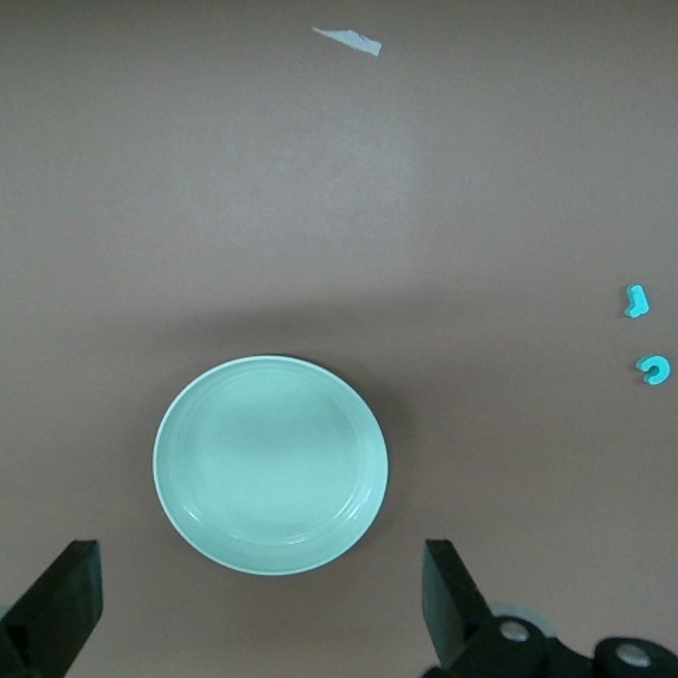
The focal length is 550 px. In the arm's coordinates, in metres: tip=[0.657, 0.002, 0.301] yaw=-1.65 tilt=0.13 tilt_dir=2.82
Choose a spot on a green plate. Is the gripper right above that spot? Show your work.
Green plate: pixel (270, 465)
Going straight down, the gripper lands at: (297, 341)
Gap right in the image ≈ -0.025 m
Gap up in the image ≈ -0.111 m
Image right, in the arm's axes = (cos(yaw), sin(yaw)) = (cos(-1.65), sin(-1.65)) = (-0.079, -0.997)
Image up, in the arm's axes = (-sin(yaw), cos(yaw)) = (0.997, -0.079)
Move = gap right * image right + gap up * image up = -0.025 * (-0.079, -0.997) + (-0.111) * (0.997, -0.079) = (-0.109, 0.034) m
New position = tip + move = (0.657, 0.002) + (-0.109, 0.034) = (0.548, 0.036) m
Length of the move = sqrt((-0.109)^2 + 0.034^2) = 0.114 m
Lined up (within 0.02 m)? 0.114 >= 0.02, so no
